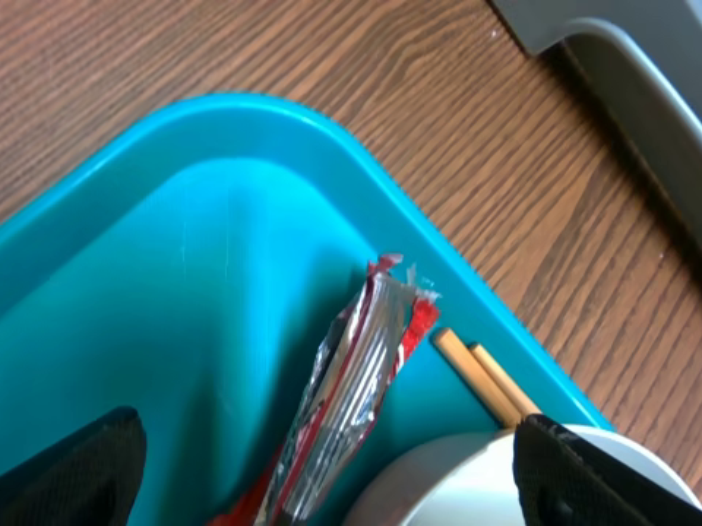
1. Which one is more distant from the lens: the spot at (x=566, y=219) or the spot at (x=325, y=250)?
the spot at (x=566, y=219)
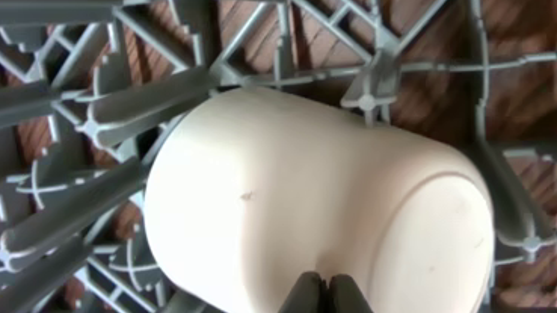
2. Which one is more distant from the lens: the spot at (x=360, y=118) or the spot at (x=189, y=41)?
the spot at (x=189, y=41)
